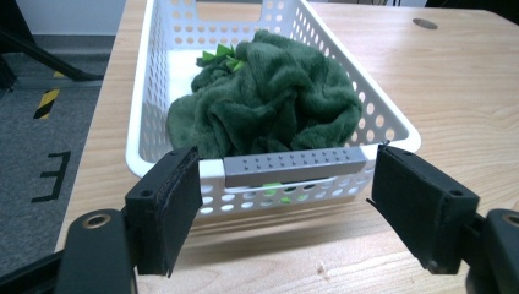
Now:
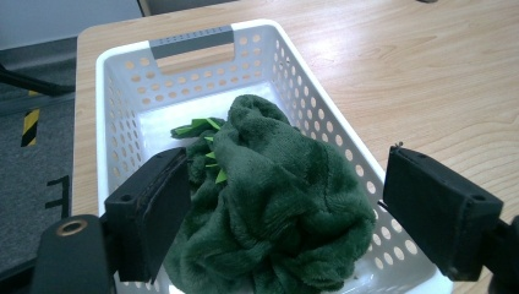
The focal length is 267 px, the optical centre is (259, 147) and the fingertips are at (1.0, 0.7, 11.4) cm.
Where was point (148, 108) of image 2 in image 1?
[178, 47]
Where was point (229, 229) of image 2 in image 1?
[240, 91]
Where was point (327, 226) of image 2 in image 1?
[322, 105]
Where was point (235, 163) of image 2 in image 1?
[255, 45]
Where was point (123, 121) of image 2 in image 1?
[159, 49]
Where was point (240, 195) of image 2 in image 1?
[256, 59]
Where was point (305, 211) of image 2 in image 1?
[305, 84]
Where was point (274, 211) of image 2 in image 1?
[280, 77]
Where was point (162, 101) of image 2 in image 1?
[191, 44]
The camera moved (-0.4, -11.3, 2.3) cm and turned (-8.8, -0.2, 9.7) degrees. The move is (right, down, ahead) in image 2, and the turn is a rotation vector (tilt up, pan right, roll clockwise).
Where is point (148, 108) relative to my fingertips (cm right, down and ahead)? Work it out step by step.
Same point in image 1: (178, 47)
Lens distortion: small
Corrected for the turn = (178, 47) rotated by (8.8, 0.2, -9.7) degrees = (153, 14)
Shift in y = 14 − 108 = -94 px
Pixels from centre = 14 − 147 = -133 px
Depth = (focal length × move down − pixels from centre × move ahead) / shift = (267 × (-11.3) − (-133) × 2.3) / (-94) = (-3017.1 − (-305.9)) / (-94) = -2711.2 / (-94) = 28.8 cm
Right of the camera = (x − centre x) × depth / focal length = (148 − 259) × 28.8 / 267 = -12.0 cm
Down from the camera = (y − centre y) × depth / focal length = (108 − 147) × 28.8 / 267 = -4.2 cm
Offset = (right, down, depth) − fingertips = (-12.0, -4.2, 28.8) − (1.0, 0.7, 11.4) = (-13.0, -4.9, 17.4) cm
If I closed now, would that point be between the fingertips? no
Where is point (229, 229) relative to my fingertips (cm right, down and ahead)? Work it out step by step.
Same point in image 1: (240, 91)
Lens distortion: small
Corrected for the turn = (240, 91) rotated by (8.8, 0.2, -9.7) degrees = (227, 51)
Shift in y = 51 − 229 = -178 px
Pixels from centre = 51 − 147 = -96 px
Depth = (focal length × move down − pixels from centre × move ahead) / shift = (267 × (-11.3) − (-96) × 2.3) / (-178) = (-3017.1 − (-220.8)) / (-178) = -2796.3 / (-178) = 15.7 cm
Right of the camera = (x − centre x) × depth / focal length = (229 − 259) × 15.7 / 267 = -1.8 cm
Down from the camera = (y − centre y) × depth / focal length = (229 − 147) × 15.7 / 267 = 4.8 cm
Offset = (right, down, depth) − fingertips = (-1.8, 4.8, 15.7) − (1.0, 0.7, 11.4) = (-2.8, 4.1, 4.3) cm
If I closed now, would that point be between the fingertips? no
